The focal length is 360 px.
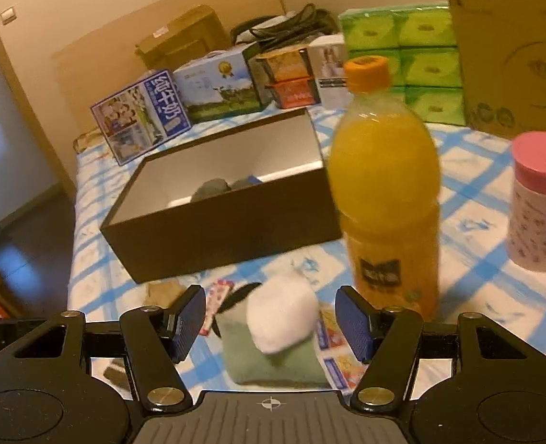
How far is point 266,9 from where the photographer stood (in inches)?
71.81

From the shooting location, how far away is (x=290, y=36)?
148.6 cm

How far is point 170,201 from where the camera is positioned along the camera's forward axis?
74.4cm

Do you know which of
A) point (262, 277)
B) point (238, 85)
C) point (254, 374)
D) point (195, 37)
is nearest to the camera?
point (254, 374)

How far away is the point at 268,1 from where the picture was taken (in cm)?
180.6

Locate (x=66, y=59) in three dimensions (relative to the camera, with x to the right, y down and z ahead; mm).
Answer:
(-1055, -817, 1464)

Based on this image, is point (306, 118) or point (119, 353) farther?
point (306, 118)

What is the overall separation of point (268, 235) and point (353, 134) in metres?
0.272

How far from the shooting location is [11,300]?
167.5 centimetres

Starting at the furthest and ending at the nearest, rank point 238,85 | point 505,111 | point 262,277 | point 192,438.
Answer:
point 238,85 → point 505,111 → point 262,277 → point 192,438

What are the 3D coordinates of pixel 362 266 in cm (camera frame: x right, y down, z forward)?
(7.5, 3.7, 29.1)

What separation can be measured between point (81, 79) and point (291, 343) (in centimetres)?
177.9

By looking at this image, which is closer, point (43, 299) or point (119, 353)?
point (119, 353)

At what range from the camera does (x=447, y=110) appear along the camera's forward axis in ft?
2.110

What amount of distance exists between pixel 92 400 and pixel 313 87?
3.237ft

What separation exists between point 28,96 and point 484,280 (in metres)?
2.045

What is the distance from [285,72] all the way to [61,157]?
4.710 feet

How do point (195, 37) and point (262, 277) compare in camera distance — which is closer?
point (262, 277)

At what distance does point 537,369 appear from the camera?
0.060m

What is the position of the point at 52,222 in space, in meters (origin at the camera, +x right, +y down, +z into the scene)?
(-1.639, 0.018, 2.312)

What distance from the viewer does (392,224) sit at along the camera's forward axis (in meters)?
0.251

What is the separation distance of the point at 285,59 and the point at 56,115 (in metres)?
1.387

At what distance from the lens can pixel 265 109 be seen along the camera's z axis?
3.539 ft
